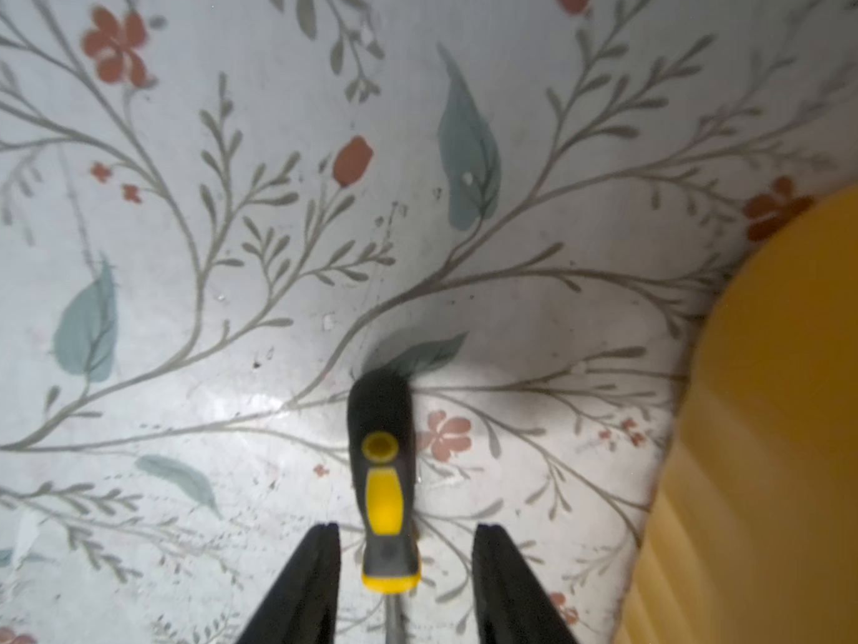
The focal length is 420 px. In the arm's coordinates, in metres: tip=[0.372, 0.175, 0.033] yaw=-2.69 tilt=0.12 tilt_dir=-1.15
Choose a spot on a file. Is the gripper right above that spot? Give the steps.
File: pixel (382, 498)
Where the gripper would land: (414, 513)
Offset right in the picture: about -0.007 m
Offset up in the picture: about 0.006 m
Picture right, in the arm's axes = (cos(yaw), sin(yaw)) = (cos(-2.69), sin(-2.69)) = (-0.900, -0.436)
Picture up, in the arm's axes = (-sin(yaw), cos(yaw)) = (0.436, -0.900)
Move = offset right * picture right + offset up * picture up = -0.007 * (-0.900, -0.436) + 0.006 * (0.436, -0.900) = (0.009, -0.002) m
Target = tip + move = (0.372, 0.175) + (0.009, -0.002) = (0.381, 0.173) m
Distance to move = sqrt(0.009^2 + (-0.002)^2) = 0.009 m
Lined up (within 0.02 m)? 0.009 < 0.02, so yes
